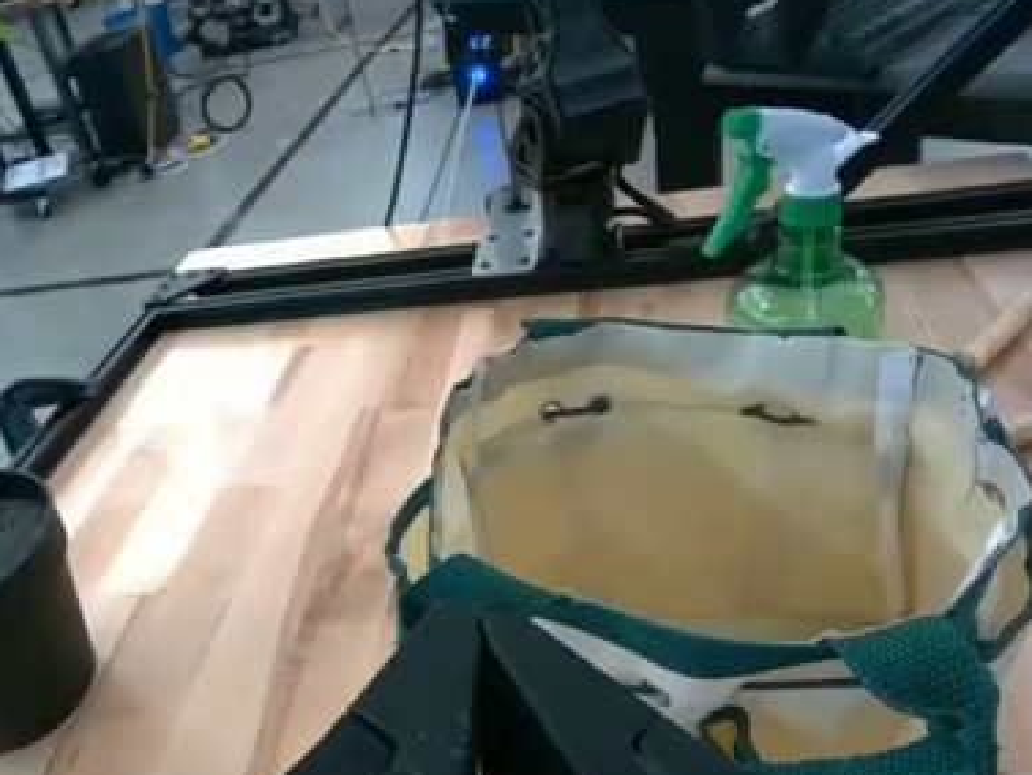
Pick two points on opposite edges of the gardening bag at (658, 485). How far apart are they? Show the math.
Actual size ≈ 17.8 cm
Edges: (452, 395), (1015, 641)
Size in pixels = √((1015 − 452)² + (641 − 395)²) = 614 px
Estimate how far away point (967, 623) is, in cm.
21.4
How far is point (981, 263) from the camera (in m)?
0.596
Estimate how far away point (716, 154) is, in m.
0.909
